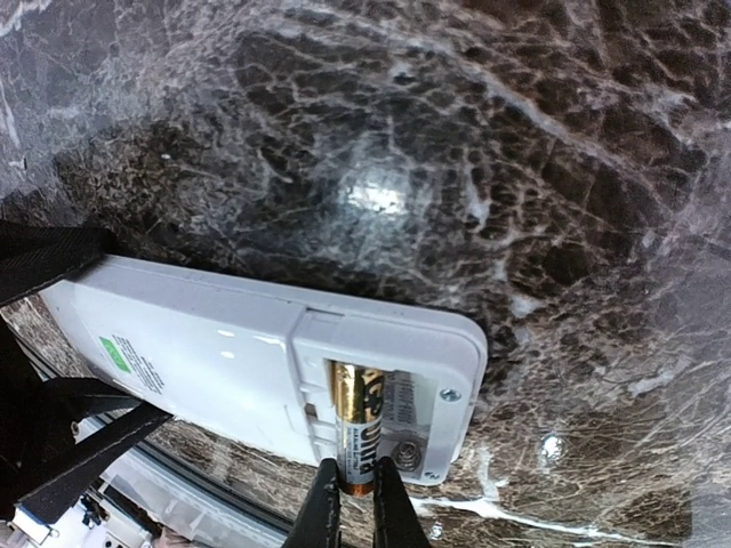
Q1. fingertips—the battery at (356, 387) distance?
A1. 37 mm

